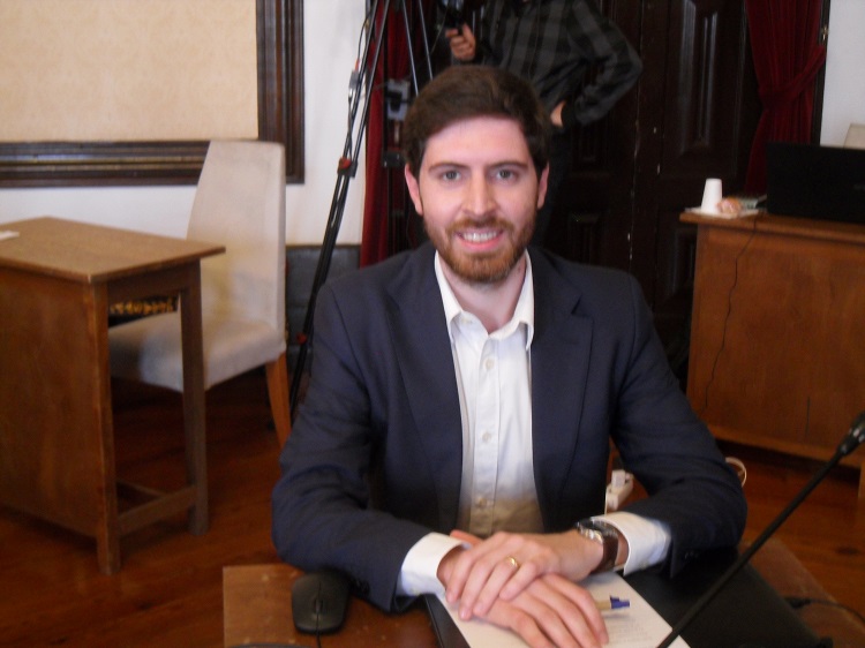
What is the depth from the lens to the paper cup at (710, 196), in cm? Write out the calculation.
Edges: (716, 178), (709, 214)
Actual size across the view ≈ 11.1 cm
Size in the image = √((716 − 709)² + (214 − 178)²) = 37 px
Focal length ≈ 1320 px
Distance = focal length × actual size ÷ size in the image = 1320 × 11.1 ÷ 37 = 396.0 cm
